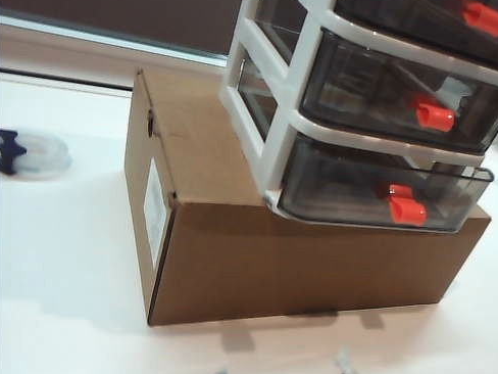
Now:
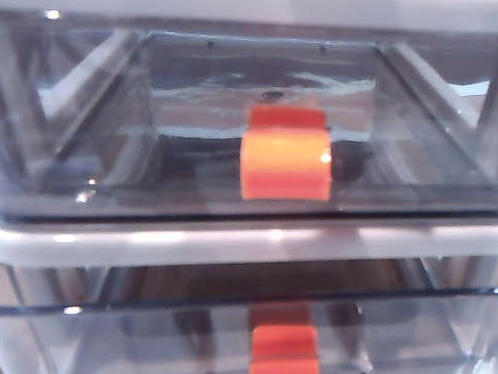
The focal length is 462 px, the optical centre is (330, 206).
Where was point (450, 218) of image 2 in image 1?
[458, 150]
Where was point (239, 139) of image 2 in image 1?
[407, 104]
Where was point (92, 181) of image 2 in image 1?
[356, 111]
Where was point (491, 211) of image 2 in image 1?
[472, 149]
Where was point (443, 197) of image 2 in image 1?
[458, 141]
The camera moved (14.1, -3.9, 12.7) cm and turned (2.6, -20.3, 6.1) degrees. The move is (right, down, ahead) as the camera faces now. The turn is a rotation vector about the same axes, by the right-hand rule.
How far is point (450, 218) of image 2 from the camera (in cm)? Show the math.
In image 1: (458, 150)
Lens distortion: small
With the camera's turn undone = (458, 150) rotated by (-2.6, 20.3, -6.1) degrees = (654, 138)
Shift in x = 654 - 450 = 204 px
Pixels from centre = 654 - 330 = 324 px
Depth = (focal length · move right - pixels from centre · move ahead) / shift = (462 · 14.1 - 324 · 12.7) / 204 = (6514.2 - 4114.8) / 204 = 2399.4 / 204 = 11.8 cm
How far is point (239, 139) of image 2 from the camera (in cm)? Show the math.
In image 1: (407, 104)
Lens distortion: small
With the camera's turn undone = (407, 104) rotated by (-2.6, 20.3, -6.1) degrees = (580, 96)
Shift in x = 580 - 239 = 341 px
Pixels from centre = 580 - 330 = 250 px
Depth = (focal length · move right - pixels from centre · move ahead) / shift = (462 · 14.1 - 250 · 12.7) / 341 = (6514.2 - 3175) / 341 = 3339.2 / 341 = 9.8 cm
